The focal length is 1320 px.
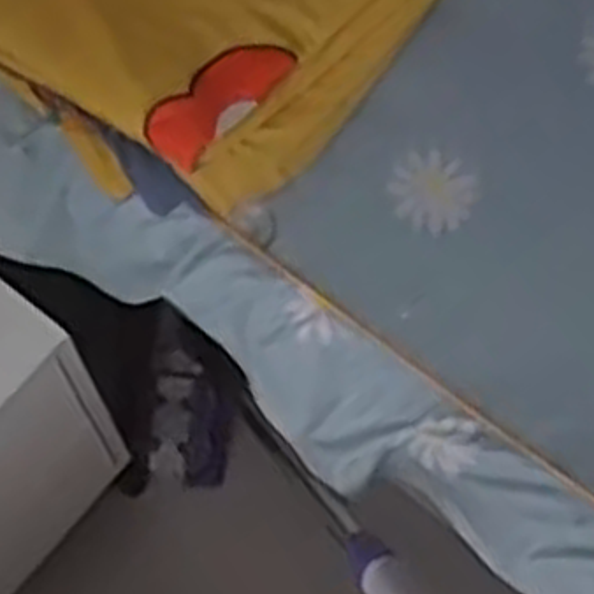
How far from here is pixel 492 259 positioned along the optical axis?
39.74 inches

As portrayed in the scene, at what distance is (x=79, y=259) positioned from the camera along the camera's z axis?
3.592 feet

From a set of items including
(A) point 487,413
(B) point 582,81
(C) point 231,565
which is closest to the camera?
(A) point 487,413

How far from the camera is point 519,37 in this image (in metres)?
1.092

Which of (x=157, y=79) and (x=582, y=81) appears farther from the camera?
(x=582, y=81)

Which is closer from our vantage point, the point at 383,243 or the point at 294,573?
the point at 383,243

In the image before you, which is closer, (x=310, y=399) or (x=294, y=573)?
(x=310, y=399)

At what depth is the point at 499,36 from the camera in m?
1.093

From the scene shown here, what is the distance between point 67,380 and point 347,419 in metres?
0.262

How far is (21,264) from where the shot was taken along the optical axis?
1.097m

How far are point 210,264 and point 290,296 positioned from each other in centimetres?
7.2

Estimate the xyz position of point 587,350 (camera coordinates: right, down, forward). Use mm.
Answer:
(211, 38, 968)

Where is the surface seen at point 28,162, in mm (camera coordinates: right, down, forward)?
(-219, -110, 1064)

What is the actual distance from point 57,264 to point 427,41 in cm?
36.2

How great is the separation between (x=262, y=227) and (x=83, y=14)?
0.712ft

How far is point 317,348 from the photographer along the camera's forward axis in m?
0.996

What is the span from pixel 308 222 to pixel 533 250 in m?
0.174

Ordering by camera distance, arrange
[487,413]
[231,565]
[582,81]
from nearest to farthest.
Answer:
[487,413]
[582,81]
[231,565]

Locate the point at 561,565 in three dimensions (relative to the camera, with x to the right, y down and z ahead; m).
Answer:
(0.181, 0.183, 0.927)

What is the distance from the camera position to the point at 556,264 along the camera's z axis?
3.286ft

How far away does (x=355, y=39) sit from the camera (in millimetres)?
1054

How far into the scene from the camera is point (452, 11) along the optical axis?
43.32 inches

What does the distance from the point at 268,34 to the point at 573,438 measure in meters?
0.384
